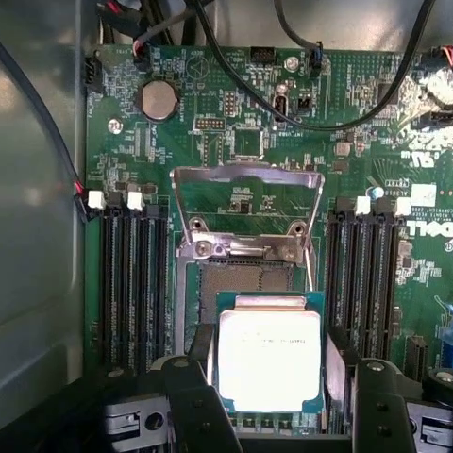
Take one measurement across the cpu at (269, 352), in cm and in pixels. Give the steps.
Actual size: about 4.5 cm
Endpoints: (268, 413), (270, 293)
Size in pixels = sqrt((270 - 268)^2 + (413 - 293)^2) = 120 px
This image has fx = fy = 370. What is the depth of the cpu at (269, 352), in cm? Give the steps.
Depth = focal length * actual size / size in pixels = 370 * 4.5 / 120 = 13.9 cm
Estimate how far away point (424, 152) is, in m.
0.200
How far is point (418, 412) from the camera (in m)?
0.094
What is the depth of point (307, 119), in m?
0.201
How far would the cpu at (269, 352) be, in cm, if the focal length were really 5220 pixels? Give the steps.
Depth = focal length * actual size / size in pixels = 5220 * 4.5 / 120 = 195.8 cm
